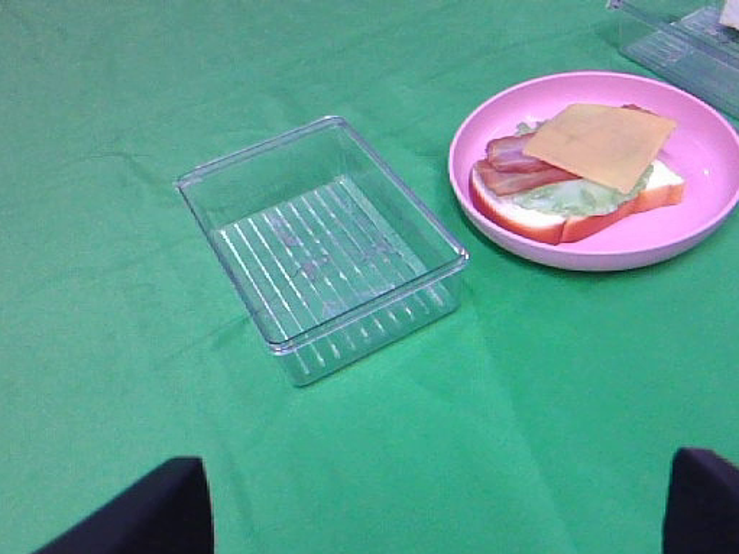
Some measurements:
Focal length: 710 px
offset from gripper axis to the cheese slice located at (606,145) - 0.130 m right / 0.004 m up
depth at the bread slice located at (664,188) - 0.504 m
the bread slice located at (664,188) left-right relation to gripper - right
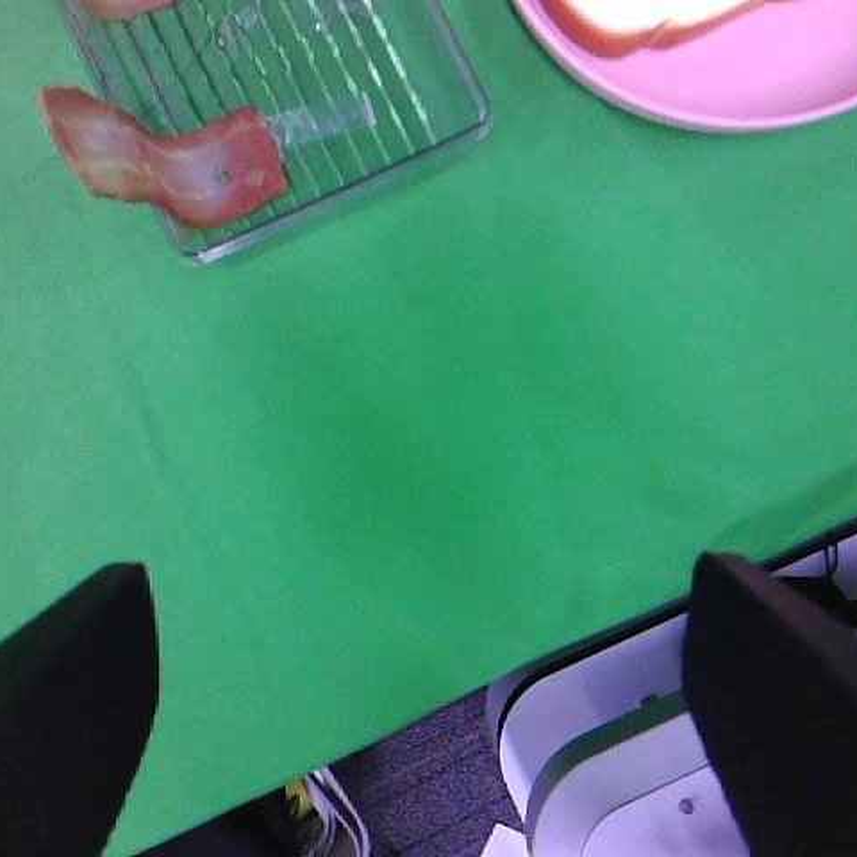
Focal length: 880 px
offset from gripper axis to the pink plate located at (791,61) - 0.168 m right / 0.069 m up
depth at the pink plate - 0.389 m
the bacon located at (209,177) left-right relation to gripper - left
